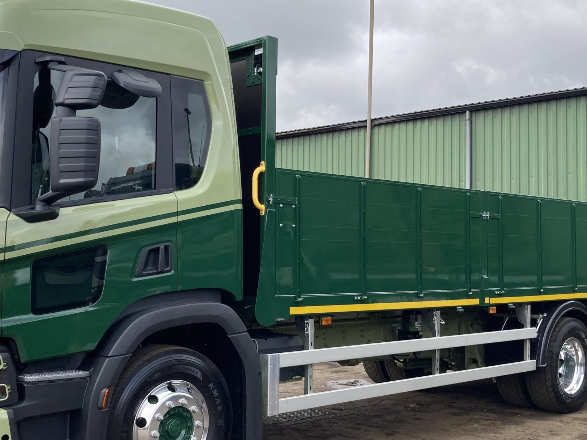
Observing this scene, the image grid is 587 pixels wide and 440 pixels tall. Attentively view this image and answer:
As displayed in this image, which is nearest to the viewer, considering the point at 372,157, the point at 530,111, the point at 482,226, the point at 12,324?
the point at 12,324

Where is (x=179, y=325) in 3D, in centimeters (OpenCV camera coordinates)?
(-75, 69, 491)

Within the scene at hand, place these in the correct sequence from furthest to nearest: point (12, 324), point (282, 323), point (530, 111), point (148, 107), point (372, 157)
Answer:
point (372, 157) > point (530, 111) > point (282, 323) > point (148, 107) > point (12, 324)

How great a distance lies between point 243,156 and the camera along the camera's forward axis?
579 cm

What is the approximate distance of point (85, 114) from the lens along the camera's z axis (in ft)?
15.5

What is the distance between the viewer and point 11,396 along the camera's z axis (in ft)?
13.6

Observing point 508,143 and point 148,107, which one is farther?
point 508,143

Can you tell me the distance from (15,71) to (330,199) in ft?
8.54

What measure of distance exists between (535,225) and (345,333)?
2.88 metres

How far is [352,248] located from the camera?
613 cm

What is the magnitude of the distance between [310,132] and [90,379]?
1846 centimetres

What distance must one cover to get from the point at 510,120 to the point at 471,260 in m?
11.4

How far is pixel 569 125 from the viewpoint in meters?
16.8

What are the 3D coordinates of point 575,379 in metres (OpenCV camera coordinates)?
(3.24, 1.83, 8.74)

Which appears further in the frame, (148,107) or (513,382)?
(513,382)

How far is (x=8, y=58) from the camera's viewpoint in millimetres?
4325

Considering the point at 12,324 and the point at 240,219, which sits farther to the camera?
the point at 240,219

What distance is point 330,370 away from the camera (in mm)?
11033

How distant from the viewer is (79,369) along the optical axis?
453 cm

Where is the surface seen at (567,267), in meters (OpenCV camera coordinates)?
(3.08, 0.53, 8.62)

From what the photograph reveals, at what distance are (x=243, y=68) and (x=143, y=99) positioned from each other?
1.24 meters

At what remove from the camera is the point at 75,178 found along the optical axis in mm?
4206

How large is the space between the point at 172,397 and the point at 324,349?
145 centimetres
